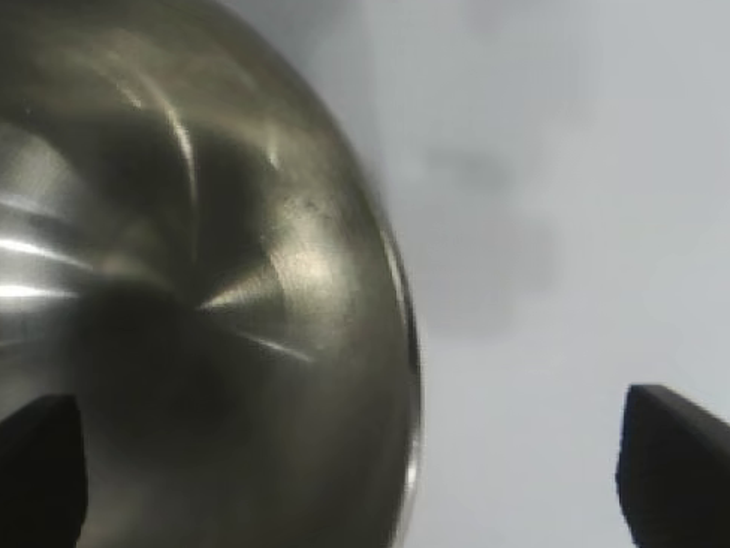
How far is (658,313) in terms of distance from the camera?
0.228 meters

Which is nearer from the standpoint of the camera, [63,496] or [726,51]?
[63,496]

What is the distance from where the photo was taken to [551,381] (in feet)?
0.767

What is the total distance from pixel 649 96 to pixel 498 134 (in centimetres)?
4.4

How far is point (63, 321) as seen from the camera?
25.0 cm

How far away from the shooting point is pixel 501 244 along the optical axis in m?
0.236

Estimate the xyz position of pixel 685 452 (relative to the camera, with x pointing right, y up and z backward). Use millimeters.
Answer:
(42, -23, -103)

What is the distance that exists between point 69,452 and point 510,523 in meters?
0.155

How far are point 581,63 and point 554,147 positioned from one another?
0.026 meters

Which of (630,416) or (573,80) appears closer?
(630,416)

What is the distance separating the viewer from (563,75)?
0.765 feet

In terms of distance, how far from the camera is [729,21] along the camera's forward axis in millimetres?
231

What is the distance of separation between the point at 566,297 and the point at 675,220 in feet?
0.125

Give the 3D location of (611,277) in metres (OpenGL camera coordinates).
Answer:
(0.072, -0.001, -0.229)

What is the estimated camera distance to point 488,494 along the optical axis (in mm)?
237

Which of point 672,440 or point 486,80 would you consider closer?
point 672,440

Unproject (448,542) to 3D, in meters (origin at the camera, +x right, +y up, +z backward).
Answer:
(0.025, -0.081, -0.237)

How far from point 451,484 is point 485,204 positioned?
8.6cm

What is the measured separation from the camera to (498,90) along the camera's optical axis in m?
0.237

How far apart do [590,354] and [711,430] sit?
0.421 ft

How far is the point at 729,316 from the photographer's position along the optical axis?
226 mm
